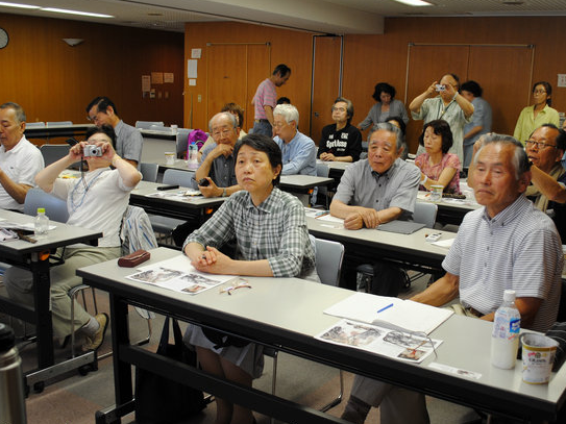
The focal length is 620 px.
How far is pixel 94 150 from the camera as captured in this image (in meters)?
3.82

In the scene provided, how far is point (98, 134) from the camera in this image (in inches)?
159

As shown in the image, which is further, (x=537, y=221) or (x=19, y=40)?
(x=19, y=40)

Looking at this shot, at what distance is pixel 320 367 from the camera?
364 centimetres

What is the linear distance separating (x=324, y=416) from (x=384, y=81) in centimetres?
834

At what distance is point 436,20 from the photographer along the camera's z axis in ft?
30.6

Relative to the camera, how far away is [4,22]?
1230 cm

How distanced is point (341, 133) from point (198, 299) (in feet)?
16.8

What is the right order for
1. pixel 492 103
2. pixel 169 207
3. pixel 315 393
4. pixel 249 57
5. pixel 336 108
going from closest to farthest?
pixel 315 393 < pixel 169 207 < pixel 336 108 < pixel 492 103 < pixel 249 57

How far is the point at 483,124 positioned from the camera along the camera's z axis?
8698mm

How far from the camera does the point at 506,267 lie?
245 centimetres

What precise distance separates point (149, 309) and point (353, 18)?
7.44 m

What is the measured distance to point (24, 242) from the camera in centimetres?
326

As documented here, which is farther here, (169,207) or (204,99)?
(204,99)

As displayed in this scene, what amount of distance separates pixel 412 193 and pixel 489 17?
19.2 feet

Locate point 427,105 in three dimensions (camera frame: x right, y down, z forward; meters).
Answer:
(1.95, -1.43, 8.20)

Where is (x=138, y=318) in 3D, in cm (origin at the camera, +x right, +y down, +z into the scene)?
(-102, 75, 443)

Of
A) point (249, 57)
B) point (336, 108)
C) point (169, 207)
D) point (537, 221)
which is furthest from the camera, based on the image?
point (249, 57)

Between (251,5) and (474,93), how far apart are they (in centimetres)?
336

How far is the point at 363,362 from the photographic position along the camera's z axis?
2002mm

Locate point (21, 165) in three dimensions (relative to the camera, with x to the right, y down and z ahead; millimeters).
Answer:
(-1874, -337, 4576)

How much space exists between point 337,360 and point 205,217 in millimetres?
2810

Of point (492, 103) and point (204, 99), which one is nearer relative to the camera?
point (492, 103)
